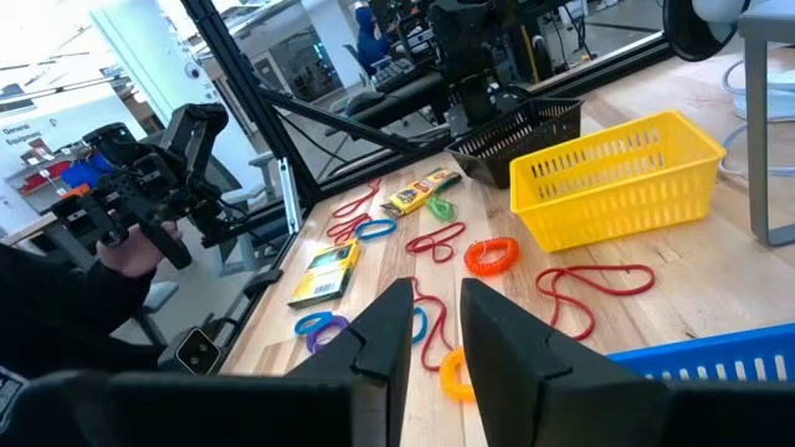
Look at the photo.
Q: How far is the fingertip position from the small yellow slotted plastic bin located at 616,184?
[1] 10.1 inches
[2] 7.1 inches
[3] 5.0 inches
A: [1]
Q: How far is the slotted blue bin located at 752,354 in front of your fingers, counting only the gripper's forward direction?
[1] 1.8 inches
[2] 3.4 inches
A: [1]
Q: What distance separates the purple coil from the camera?
[1] 26.9 inches
[2] 16.1 inches
A: [2]
Q: Say the move that gets the fingers lined up with the purple coil.
[1] 3.8 inches left; 7.6 inches down
[2] 3.8 inches right; 7.6 inches up
[3] 3.8 inches left; 7.6 inches up
[4] 3.8 inches right; 7.6 inches down
A: [1]
